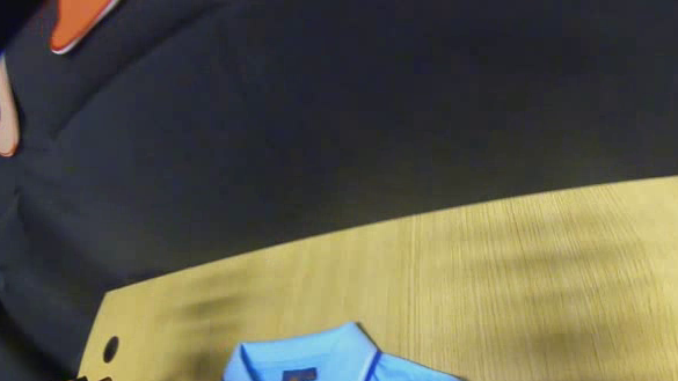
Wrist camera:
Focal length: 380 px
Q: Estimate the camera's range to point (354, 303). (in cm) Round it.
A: That's 35 cm.
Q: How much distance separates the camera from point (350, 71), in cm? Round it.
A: 27 cm from the camera.
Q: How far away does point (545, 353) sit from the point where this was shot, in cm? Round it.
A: Somewhere near 22 cm.
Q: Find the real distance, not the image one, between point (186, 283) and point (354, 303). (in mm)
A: I'd say 314 mm.
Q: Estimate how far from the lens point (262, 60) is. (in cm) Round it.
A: 26 cm.
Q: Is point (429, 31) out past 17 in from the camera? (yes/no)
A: no
